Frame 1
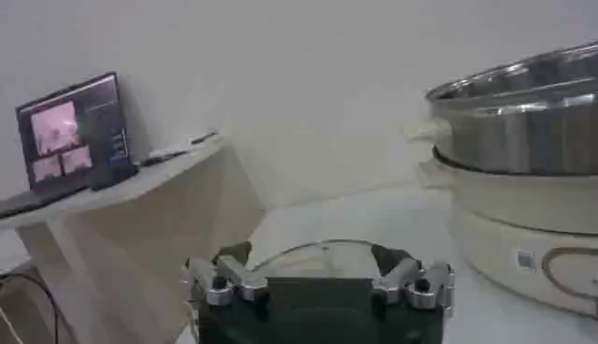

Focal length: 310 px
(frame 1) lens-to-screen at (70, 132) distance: 84 centimeters
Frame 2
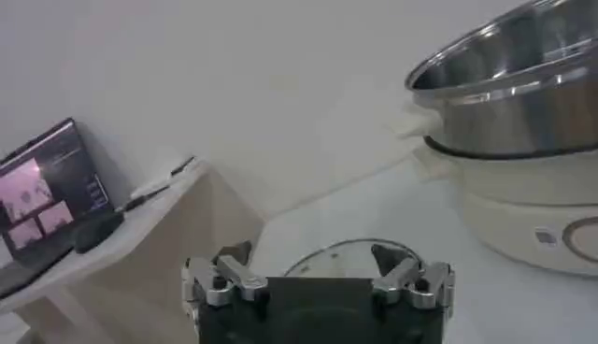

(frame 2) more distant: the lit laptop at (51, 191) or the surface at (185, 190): The lit laptop at (51, 191)
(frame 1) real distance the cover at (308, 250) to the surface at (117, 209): 68 centimeters
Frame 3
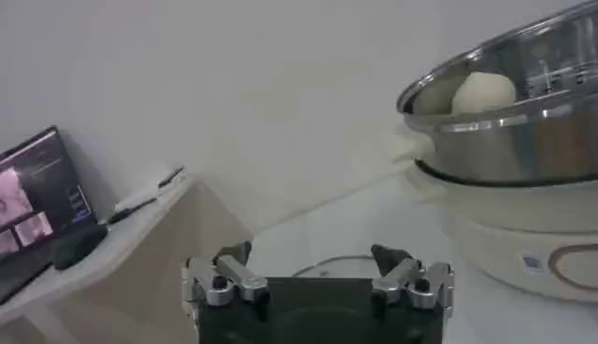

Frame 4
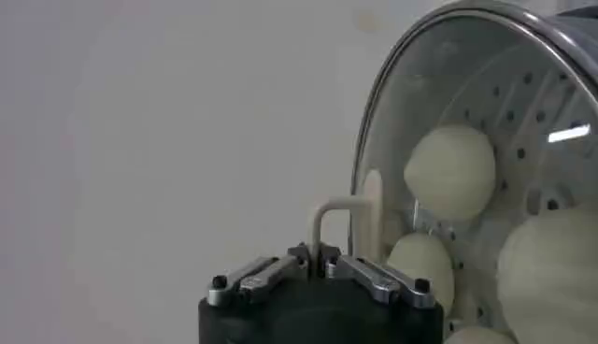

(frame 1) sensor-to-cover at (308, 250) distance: 55 centimeters
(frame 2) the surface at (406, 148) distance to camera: 69 centimeters
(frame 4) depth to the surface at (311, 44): 51 centimeters
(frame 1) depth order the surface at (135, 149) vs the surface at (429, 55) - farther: The surface at (135, 149)
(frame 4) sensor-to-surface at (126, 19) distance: 49 centimeters
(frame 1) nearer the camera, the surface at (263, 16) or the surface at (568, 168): The surface at (568, 168)
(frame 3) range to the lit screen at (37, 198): 75 centimeters
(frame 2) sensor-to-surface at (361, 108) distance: 67 centimeters
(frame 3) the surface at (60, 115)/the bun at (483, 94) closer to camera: The bun at (483, 94)
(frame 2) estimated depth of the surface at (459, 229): 44 centimeters
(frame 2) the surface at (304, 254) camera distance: 57 centimeters
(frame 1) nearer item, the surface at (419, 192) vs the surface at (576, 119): The surface at (576, 119)
